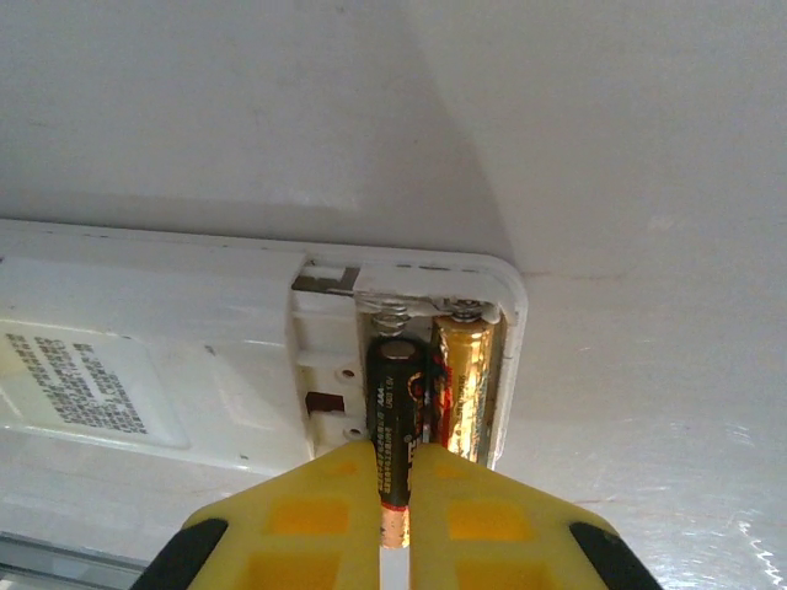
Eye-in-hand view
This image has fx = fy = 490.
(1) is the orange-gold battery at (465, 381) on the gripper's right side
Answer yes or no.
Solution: yes
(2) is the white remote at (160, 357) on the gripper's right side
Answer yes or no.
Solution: no
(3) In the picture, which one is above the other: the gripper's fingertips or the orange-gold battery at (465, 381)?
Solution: In the picture, the orange-gold battery at (465, 381) is above the gripper's fingertips.
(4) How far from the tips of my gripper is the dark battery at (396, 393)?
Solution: The fingertips are 0.9 in from the dark battery at (396, 393).
